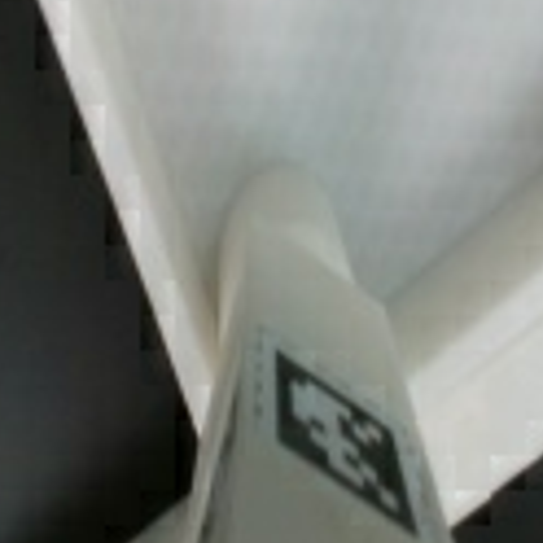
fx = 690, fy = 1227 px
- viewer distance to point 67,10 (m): 0.140
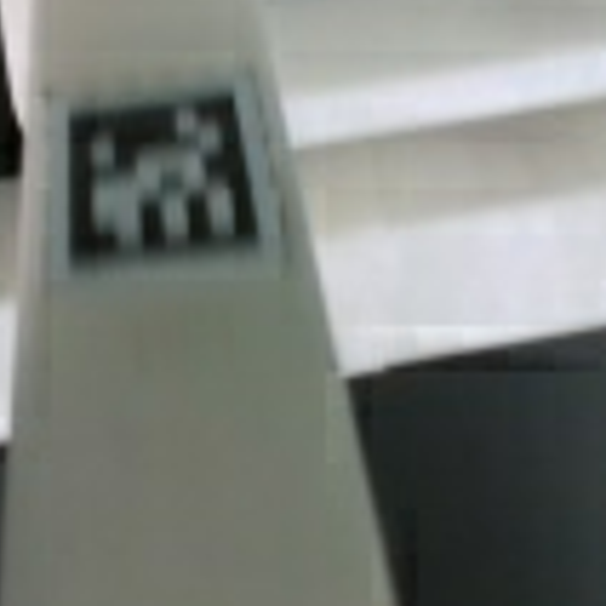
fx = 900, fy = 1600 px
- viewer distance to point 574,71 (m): 0.188
